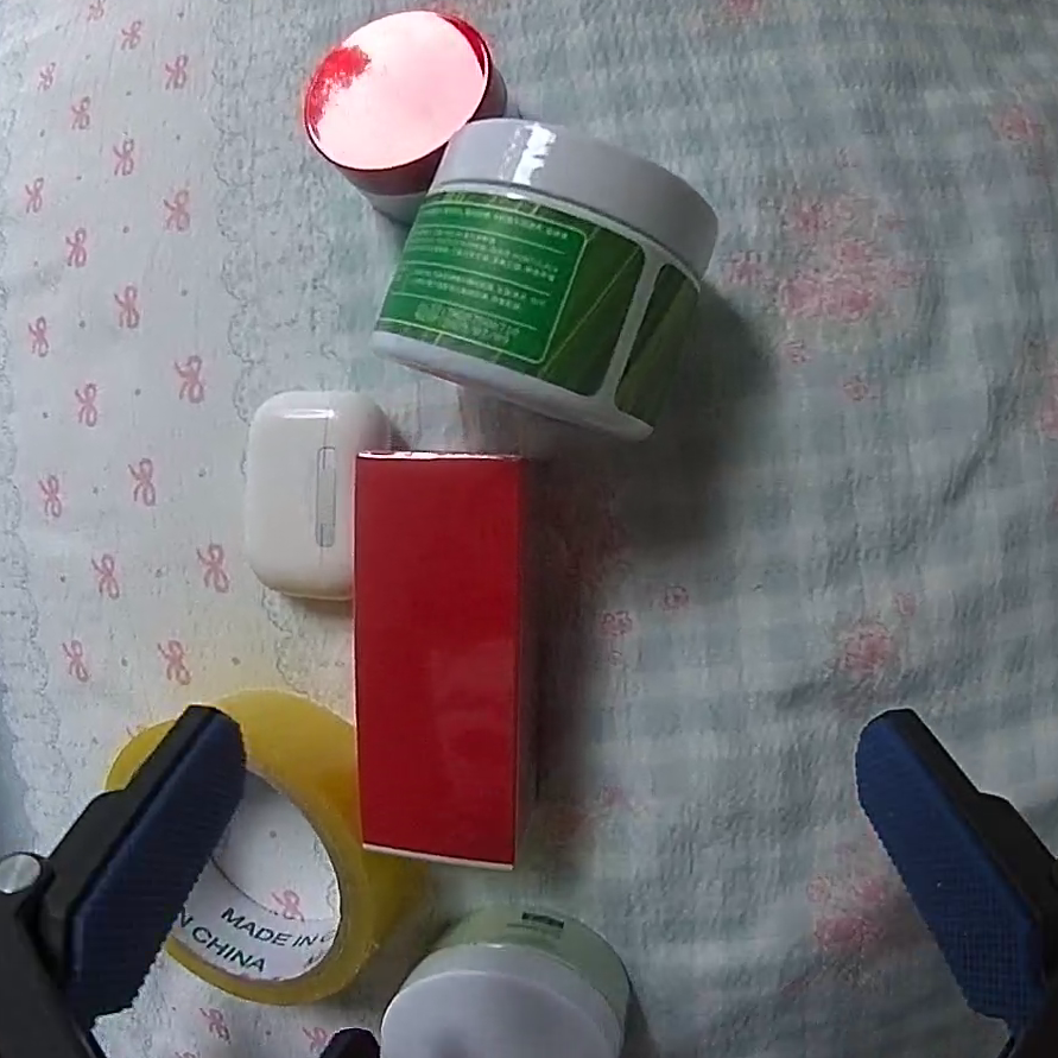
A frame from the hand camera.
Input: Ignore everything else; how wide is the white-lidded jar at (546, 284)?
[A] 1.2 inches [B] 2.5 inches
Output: B
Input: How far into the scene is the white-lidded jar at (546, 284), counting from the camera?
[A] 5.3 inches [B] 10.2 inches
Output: A
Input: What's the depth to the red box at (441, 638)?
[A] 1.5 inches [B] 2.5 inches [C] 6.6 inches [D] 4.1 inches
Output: C
